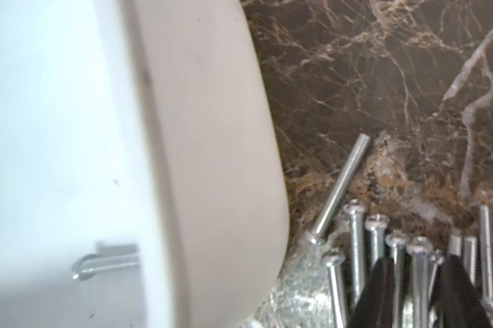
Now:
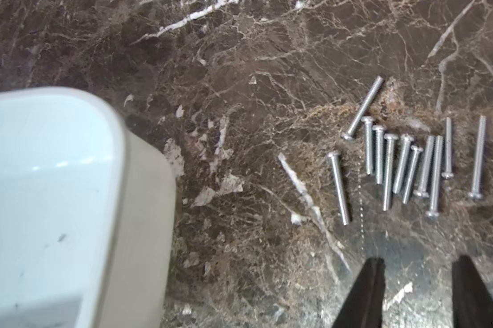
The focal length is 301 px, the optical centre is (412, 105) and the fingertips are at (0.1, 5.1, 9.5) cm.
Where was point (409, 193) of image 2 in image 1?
[426, 326]
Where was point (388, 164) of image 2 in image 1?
[394, 282]
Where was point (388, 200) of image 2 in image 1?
out of view
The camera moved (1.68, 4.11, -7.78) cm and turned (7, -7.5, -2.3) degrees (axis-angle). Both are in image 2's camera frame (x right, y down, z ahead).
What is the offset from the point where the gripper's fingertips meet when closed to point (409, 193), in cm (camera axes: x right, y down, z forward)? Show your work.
Match in image 1: (426, 326)
Lens distortion: small
Without the rotation = (426, 326) rotated by (-7, 7.5, 2.3) degrees = (459, 394)
Disparity in y = 394 - 193 = 201 px
Pixels from centre = 394 - 105 = 289 px
Depth = (focal length * move down - pixels from centre * move ahead) / disparity = (301 * 4.11 - 289 * (-7.78)) / 201 = (1237.11 - (-2248.42)) / 201 = 3485.53 / 201 = 17.3 cm
Right of the camera: about -0.2 cm
Down from the camera: about 4.8 cm
From the fingertips = (right, down, depth) - fingertips = (-0.2, 4.8, 17.3) - (0.1, 5.1, 9.5) = (-0.3, -0.3, 7.8) cm
Between the fingers? no
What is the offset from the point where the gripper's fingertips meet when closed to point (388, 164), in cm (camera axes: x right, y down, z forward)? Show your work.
Match in image 1: (394, 282)
Lens distortion: small
Without the rotation = (394, 282) rotated by (-7, 7.5, 2.3) degrees = (425, 335)
Disparity in y = 335 - 164 = 171 px
Pixels from centre = 335 - 105 = 230 px
Depth = (focal length * move down - pixels from centre * move ahead) / disparity = (301 * 4.11 - 230 * (-7.78)) / 171 = (1237.11 - (-1789.4)) / 171 = 3026.51 / 171 = 17.7 cm
Right of the camera: about -1.4 cm
Down from the camera: about 3.2 cm
From the fingertips = (right, down, depth) - fingertips = (-1.4, 3.2, 17.7) - (0.1, 5.1, 9.5) = (-1.5, -1.9, 8.2) cm
Between the fingers? no
